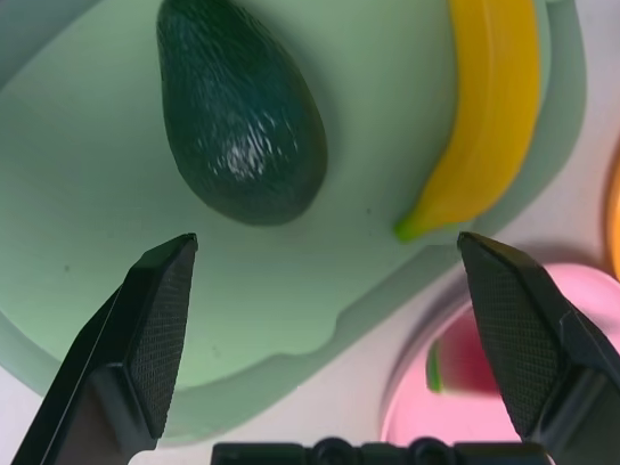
<question>What distance separates the spot at <11, 18> from the spot at <242, 462>?
[A] 93 mm
[B] 182 mm
[C] 47 mm</question>
<answer>[B] 182 mm</answer>
<question>Which of the spot at <98, 195> and the spot at <242, 462> is at the front, depth-wise?
[A] the spot at <98, 195>
[B] the spot at <242, 462></question>
<answer>[B] the spot at <242, 462></answer>
<question>Guess how far the spot at <11, 18> is from the lens.
[A] 162 mm
[B] 321 mm</question>
<answer>[A] 162 mm</answer>
<question>Along the viewing direction, how far away is the spot at <122, 155>?
[A] 92 mm
[B] 375 mm
[C] 186 mm</question>
<answer>[C] 186 mm</answer>
<question>Give me the depth of the spot at <457, 215>.
[A] 456 mm
[B] 222 mm</question>
<answer>[B] 222 mm</answer>
<question>Estimate the distance between the camera and the spot at <241, 299>.
[A] 547 mm
[B] 220 mm
[C] 347 mm
[D] 861 mm</question>
<answer>[B] 220 mm</answer>
<question>what is distance of the spot at <582, 414> to the camera
[A] 341 mm
[B] 39 mm
[C] 81 mm
[D] 166 mm</question>
<answer>[C] 81 mm</answer>
